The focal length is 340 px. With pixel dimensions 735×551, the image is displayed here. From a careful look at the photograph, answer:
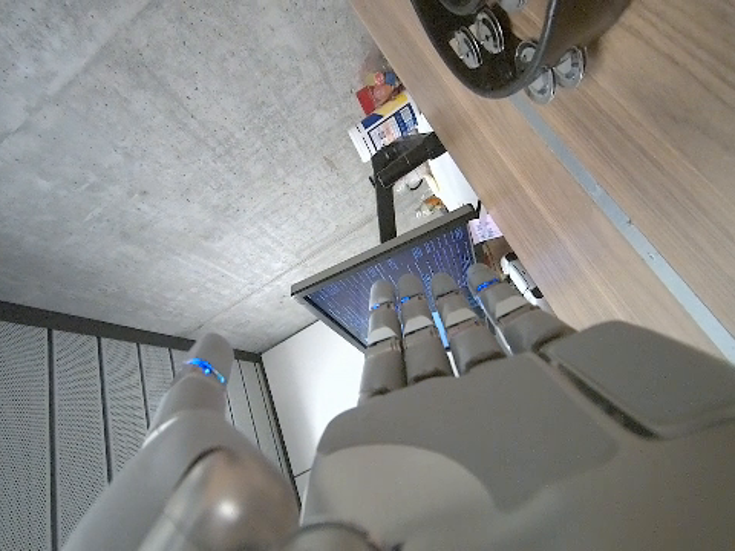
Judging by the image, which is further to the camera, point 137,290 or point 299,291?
point 137,290

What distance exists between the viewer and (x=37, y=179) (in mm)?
945

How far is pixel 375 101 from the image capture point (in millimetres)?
1089

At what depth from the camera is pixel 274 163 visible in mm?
1267

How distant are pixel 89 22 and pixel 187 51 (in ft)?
0.66

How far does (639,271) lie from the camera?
0.868 ft

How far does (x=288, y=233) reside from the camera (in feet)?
5.31

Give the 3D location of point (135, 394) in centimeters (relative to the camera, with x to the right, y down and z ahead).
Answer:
(-109.9, 51.6, 151.7)

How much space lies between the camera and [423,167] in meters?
1.35

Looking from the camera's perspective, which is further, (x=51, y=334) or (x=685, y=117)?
(x=51, y=334)

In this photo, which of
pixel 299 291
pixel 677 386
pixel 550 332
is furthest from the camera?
pixel 299 291

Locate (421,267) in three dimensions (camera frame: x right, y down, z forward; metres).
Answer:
(0.106, -0.014, 0.683)

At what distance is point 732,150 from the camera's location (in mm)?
160

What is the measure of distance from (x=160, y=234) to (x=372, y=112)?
917mm

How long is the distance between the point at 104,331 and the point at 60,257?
49.1 cm

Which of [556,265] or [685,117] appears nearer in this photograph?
[685,117]

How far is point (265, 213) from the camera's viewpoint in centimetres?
144.9

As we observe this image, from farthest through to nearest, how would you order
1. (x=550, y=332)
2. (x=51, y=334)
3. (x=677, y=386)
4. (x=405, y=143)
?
(x=51, y=334) > (x=405, y=143) > (x=550, y=332) > (x=677, y=386)

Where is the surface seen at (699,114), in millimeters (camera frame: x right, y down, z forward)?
(149, -67, 167)

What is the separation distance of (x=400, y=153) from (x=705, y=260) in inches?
28.75

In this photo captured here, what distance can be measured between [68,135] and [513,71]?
1141 mm

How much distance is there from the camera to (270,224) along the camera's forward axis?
4.966 ft

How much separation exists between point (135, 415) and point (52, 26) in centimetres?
136.4
